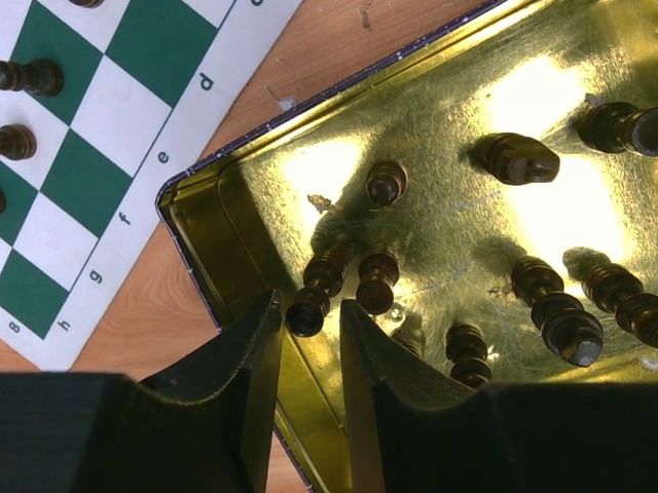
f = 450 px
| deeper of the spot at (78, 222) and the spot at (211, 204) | the spot at (78, 222) |
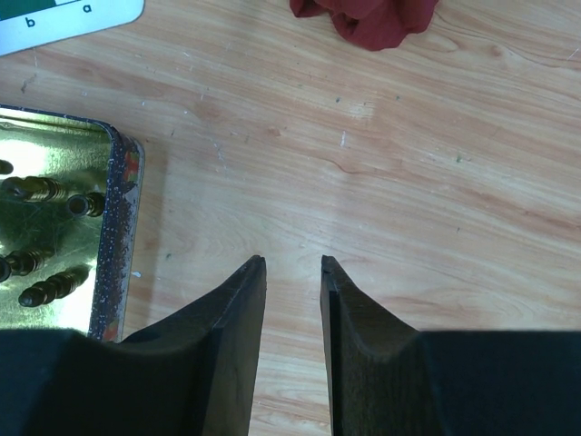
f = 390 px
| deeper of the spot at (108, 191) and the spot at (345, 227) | the spot at (345, 227) |
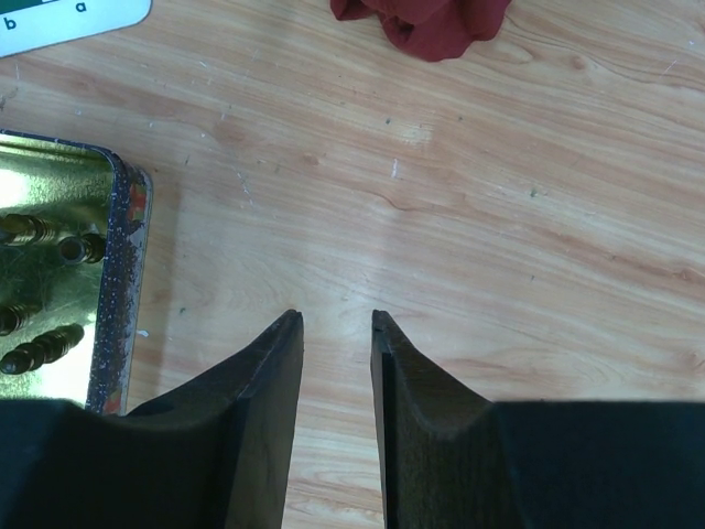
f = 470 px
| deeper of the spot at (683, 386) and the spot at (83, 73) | the spot at (683, 386) |
